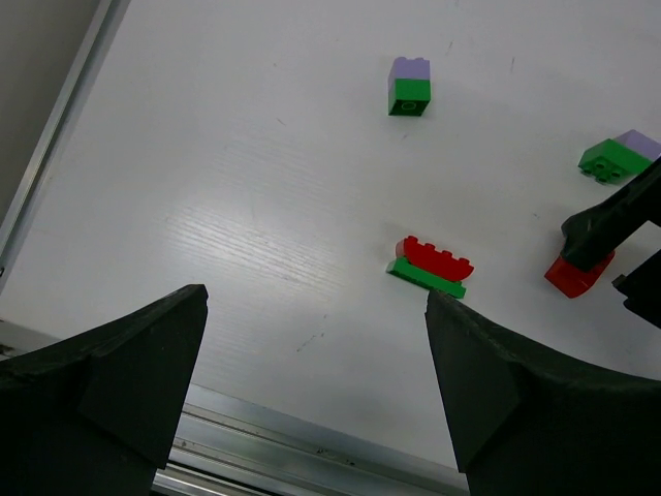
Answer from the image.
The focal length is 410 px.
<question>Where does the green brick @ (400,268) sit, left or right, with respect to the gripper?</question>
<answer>Right</answer>
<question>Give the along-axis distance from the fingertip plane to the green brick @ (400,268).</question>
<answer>Roughly 4.7 in</answer>
